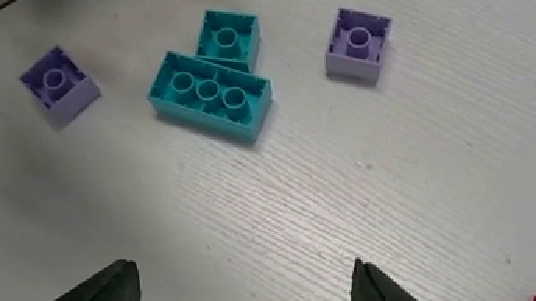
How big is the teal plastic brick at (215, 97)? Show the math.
Physical span ≈ 6.7 cm
Edges: (155, 78), (265, 113)
Span in pixels = √((265 − 155)² + (113 − 78)²) = 115 px
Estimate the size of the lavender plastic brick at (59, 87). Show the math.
Physical span ≈ 3.8 cm
Edges: (37, 61), (81, 112)
Span in pixels = √((81 − 37)² + (112 − 61)²) = 67 px
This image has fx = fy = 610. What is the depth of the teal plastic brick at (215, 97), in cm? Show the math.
Depth = focal length × physical span / span in pixels = 610 × 6.7 / 115 = 35.5 cm
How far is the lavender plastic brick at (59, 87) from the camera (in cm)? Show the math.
Depth = focal length × physical span / span in pixels = 610 × 3.8 / 67 = 34.6 cm
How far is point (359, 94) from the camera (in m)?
0.36
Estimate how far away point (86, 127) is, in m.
0.37
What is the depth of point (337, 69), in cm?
35.7
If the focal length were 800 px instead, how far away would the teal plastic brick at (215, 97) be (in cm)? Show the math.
Depth = focal length × physical span / span in pixels = 800 × 6.7 / 115 = 46.6 cm
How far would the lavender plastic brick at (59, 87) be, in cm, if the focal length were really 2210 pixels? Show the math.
Depth = focal length × physical span / span in pixels = 2210 × 3.8 / 67 = 125.3 cm
